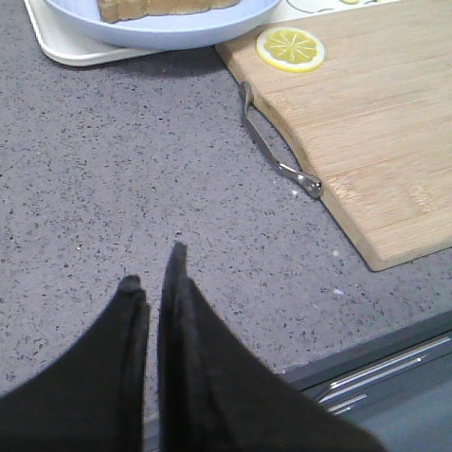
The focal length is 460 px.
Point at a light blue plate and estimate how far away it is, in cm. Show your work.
Location: (209, 27)
Edge pixels: (68, 23), (261, 23)
Apparent span = 261 − 68 = 193 px
Actual span ≈ 15.4 cm
Distance = focal length × actual span ÷ apparent span = 460 × 15.4 ÷ 193 = 36.7 cm
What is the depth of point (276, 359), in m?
0.25
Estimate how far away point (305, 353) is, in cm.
25.7
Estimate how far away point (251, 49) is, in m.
0.39
